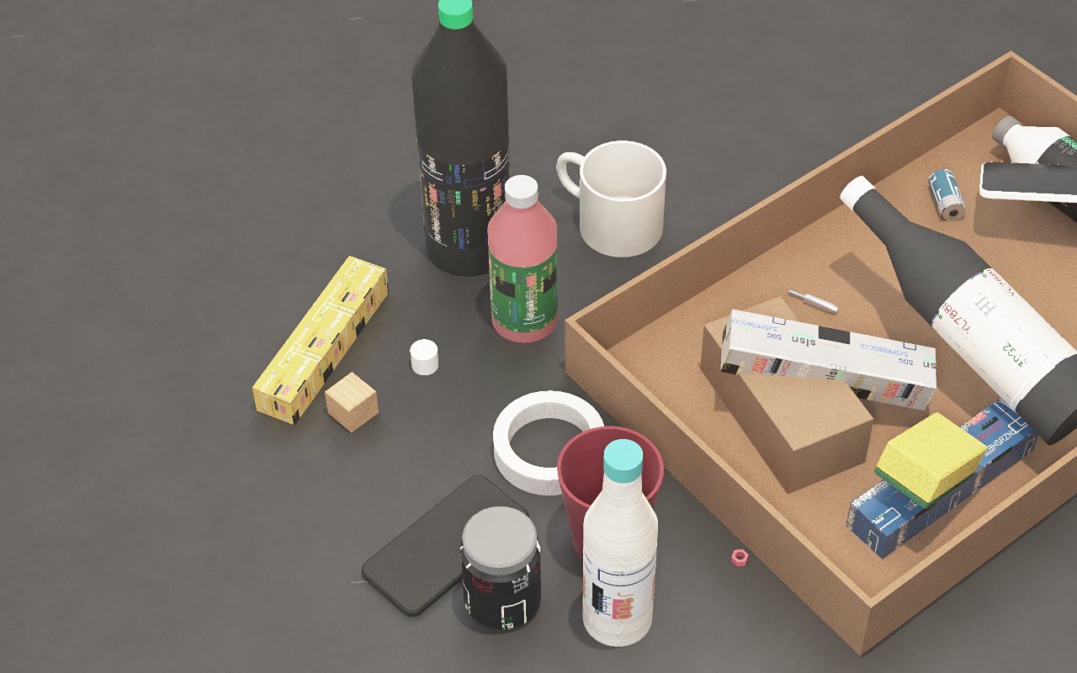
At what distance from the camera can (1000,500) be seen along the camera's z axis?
1708 millimetres

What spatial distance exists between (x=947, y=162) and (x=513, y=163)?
45.5cm

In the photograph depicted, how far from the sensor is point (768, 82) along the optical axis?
2079 mm

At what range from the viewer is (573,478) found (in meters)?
1.654

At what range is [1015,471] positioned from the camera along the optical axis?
5.670 ft

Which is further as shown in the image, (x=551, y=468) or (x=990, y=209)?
(x=990, y=209)

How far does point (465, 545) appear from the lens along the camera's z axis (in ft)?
5.145

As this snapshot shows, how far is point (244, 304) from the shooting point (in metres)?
1.875

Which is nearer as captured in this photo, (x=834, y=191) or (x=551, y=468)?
(x=551, y=468)

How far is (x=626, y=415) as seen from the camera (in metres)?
1.751

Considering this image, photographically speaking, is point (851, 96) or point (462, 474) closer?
point (462, 474)

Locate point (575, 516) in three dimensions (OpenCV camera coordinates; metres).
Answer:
(0.032, 0.153, 1.615)

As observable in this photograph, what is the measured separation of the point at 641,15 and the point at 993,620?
0.848m

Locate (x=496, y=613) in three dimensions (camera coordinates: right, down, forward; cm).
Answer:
(-3.5, 23.4, 160.4)

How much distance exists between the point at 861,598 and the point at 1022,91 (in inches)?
27.32

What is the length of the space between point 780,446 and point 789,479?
0.033 meters

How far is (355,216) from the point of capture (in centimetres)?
195.3
